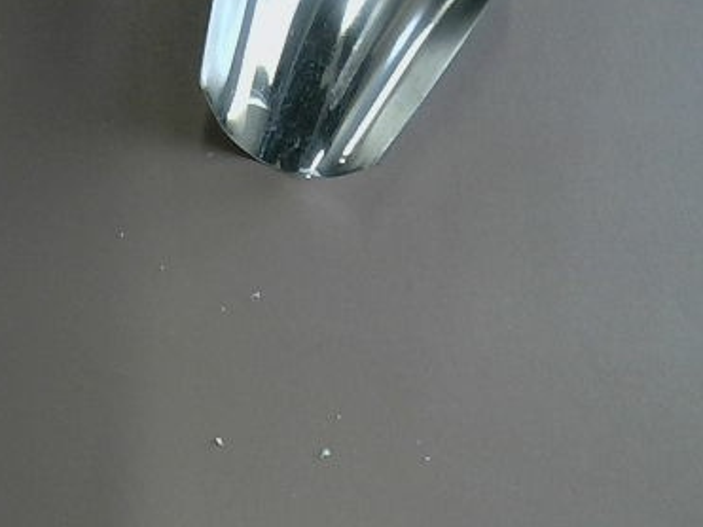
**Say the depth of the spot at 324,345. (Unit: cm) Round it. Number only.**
32

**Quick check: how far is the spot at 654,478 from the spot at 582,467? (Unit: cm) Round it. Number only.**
3

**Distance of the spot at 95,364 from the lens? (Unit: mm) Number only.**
313

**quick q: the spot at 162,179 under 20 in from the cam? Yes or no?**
yes

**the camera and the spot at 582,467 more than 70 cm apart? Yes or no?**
no

